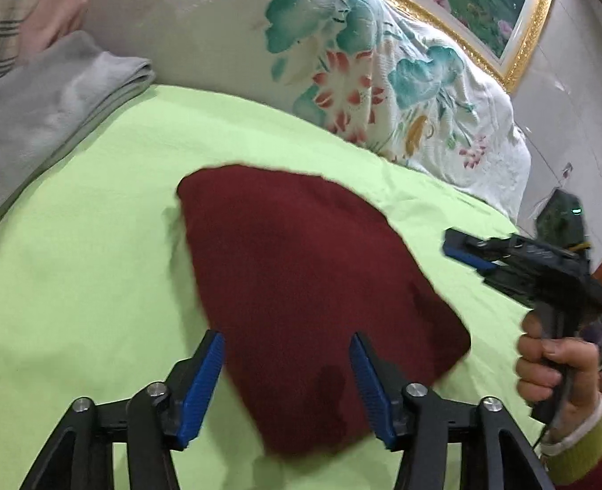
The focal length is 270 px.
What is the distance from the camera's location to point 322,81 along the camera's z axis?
1.704 ft

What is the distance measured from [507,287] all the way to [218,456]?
12.30 inches

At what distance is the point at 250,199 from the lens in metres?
0.242

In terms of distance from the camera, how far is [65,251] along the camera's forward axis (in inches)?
7.75

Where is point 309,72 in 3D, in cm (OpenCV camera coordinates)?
(2.2, -36.6, 50.1)

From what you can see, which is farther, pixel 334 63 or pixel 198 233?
pixel 334 63

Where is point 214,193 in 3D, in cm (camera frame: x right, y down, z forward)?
(-8.1, -5.0, 24.8)

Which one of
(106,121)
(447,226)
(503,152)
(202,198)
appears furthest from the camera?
(503,152)

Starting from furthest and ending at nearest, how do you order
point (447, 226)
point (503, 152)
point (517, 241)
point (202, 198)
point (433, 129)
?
point (503, 152) → point (433, 129) → point (447, 226) → point (202, 198) → point (517, 241)

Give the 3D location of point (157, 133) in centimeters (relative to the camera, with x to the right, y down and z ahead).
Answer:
(-22.1, -18.0, 36.5)

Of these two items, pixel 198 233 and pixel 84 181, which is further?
pixel 84 181

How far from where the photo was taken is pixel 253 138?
17.91 inches

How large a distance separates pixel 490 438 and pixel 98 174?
1.351ft

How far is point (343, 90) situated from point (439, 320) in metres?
0.509

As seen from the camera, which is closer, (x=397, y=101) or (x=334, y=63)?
(x=334, y=63)

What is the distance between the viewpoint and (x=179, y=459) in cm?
13.5

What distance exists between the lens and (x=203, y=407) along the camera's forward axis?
0.072 m

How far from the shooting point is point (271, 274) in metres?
0.189

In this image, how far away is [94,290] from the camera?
191 mm

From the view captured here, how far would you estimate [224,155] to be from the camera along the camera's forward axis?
396mm

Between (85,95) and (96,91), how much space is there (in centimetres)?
2.0

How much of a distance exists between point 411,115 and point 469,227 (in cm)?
32.3

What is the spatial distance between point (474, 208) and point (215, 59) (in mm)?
824
